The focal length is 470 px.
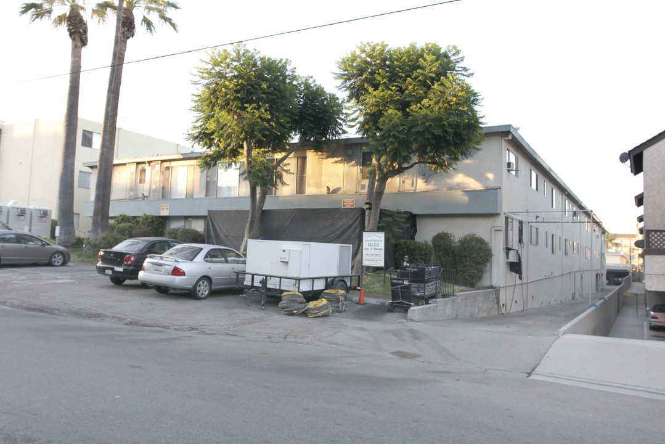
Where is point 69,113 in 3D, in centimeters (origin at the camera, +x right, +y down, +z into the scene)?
(-1380, -568, 2461)

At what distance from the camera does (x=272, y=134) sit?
19703mm

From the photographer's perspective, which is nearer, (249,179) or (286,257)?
(286,257)

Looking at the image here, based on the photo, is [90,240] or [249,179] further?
[90,240]

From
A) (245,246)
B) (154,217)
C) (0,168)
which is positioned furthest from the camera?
(0,168)

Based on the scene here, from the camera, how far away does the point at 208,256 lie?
13.6 m

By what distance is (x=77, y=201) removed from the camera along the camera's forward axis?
3806 cm

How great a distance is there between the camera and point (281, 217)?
22.2 meters

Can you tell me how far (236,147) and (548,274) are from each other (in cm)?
2007

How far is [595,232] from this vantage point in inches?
1902

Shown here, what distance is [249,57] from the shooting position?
59.9ft

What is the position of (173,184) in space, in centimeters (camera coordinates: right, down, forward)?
(-952, -223, 2805)

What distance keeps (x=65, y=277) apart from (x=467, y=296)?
1382cm

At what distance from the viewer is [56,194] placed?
123ft

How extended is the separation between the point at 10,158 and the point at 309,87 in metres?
33.8

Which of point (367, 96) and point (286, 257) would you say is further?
point (367, 96)

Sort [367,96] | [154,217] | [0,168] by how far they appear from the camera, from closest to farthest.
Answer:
[367,96], [154,217], [0,168]

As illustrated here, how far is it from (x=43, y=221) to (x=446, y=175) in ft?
77.6

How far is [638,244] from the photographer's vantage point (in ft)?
49.2

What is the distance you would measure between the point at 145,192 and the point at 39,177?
15.5m

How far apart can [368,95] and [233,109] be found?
531 centimetres

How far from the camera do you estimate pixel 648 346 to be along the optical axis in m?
9.06

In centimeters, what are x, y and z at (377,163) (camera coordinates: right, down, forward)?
(177, -229, 1844)
